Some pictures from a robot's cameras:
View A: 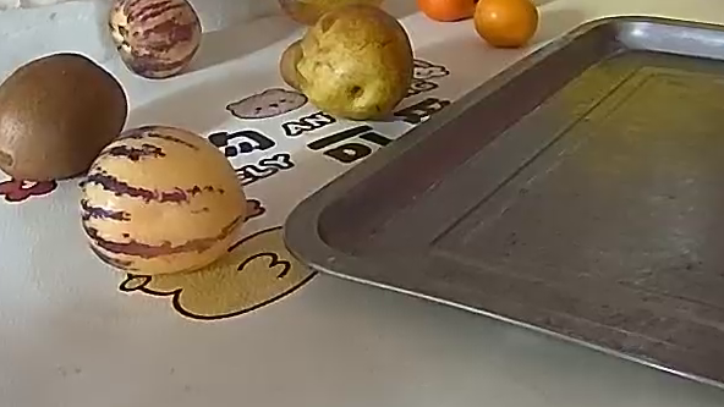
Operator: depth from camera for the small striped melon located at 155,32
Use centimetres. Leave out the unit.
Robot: 46.6
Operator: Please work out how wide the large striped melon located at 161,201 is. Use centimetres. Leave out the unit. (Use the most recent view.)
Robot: 5.2
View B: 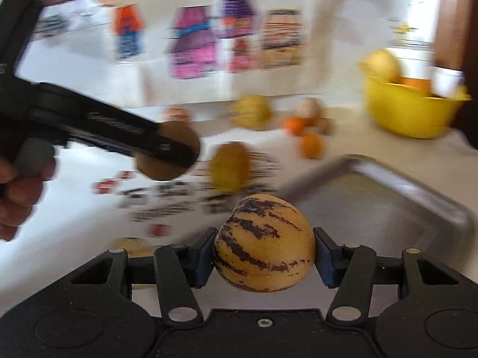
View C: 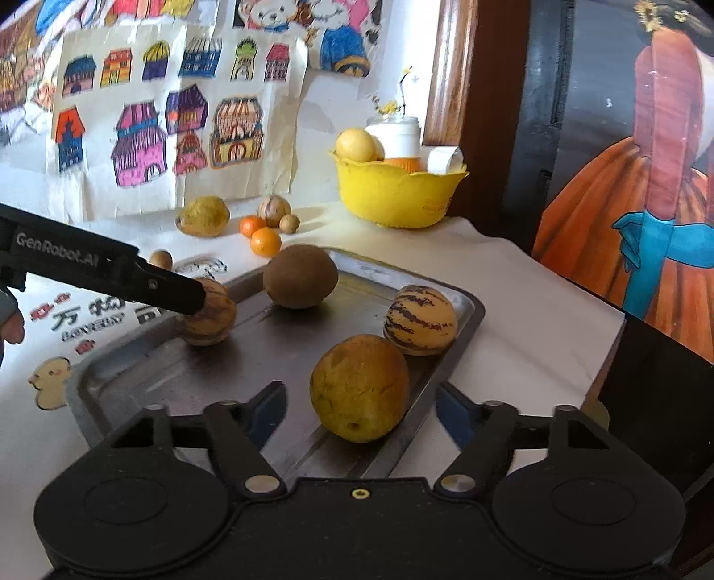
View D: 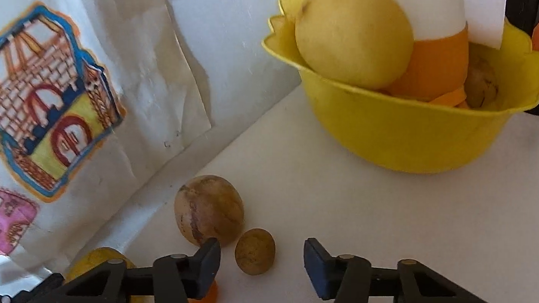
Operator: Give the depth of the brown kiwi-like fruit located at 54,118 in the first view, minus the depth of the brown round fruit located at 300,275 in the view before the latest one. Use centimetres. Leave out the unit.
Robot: 9.0
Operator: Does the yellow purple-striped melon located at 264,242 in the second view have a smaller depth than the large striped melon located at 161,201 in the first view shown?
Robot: yes
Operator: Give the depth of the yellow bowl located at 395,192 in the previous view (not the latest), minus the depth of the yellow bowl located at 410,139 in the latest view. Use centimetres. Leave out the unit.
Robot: 28.0
